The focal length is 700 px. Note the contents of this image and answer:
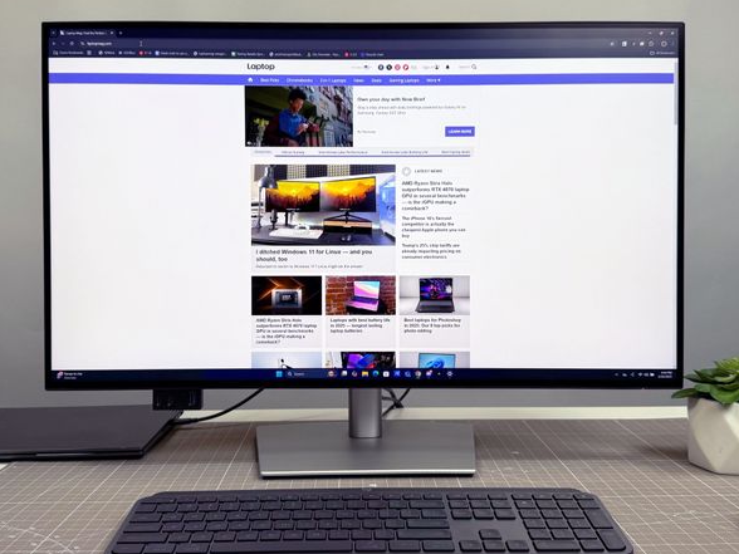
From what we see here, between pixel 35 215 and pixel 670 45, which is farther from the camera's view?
pixel 35 215

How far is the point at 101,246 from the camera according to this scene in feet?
2.78

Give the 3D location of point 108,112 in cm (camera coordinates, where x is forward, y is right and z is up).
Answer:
(84, -31, 20)

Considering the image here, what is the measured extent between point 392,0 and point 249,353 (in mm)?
978

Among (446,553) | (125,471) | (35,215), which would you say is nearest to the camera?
(446,553)

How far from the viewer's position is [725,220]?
156 centimetres

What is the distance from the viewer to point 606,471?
0.84 meters

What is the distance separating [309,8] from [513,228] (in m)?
0.89

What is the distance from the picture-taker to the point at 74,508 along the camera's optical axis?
28.6 inches

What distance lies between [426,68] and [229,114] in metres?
0.25

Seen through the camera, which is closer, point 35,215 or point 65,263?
point 65,263

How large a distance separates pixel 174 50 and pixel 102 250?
0.84ft

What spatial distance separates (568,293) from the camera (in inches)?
34.1

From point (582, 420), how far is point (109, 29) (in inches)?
33.4

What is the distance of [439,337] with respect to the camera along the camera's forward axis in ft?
2.84

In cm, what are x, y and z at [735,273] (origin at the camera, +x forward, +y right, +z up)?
(157, 81, 1)

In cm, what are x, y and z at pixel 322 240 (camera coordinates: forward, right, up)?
(86, -6, 4)

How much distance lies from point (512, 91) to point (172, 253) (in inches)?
18.0

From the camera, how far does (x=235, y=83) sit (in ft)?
2.80

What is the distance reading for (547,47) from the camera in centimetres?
86

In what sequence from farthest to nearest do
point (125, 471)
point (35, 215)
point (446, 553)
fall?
point (35, 215), point (125, 471), point (446, 553)

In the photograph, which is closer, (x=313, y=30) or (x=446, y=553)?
(x=446, y=553)

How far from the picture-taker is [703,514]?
0.71 metres
